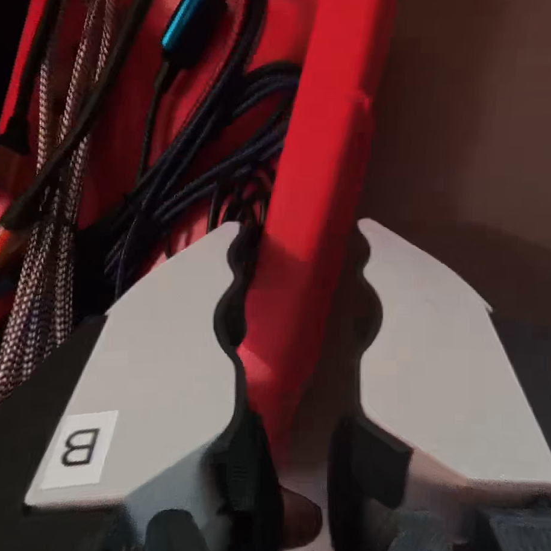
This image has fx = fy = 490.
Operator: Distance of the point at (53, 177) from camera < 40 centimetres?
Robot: yep
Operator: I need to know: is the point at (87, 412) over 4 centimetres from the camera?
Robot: yep
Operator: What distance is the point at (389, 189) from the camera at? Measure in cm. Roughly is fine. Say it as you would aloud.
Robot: seventeen centimetres
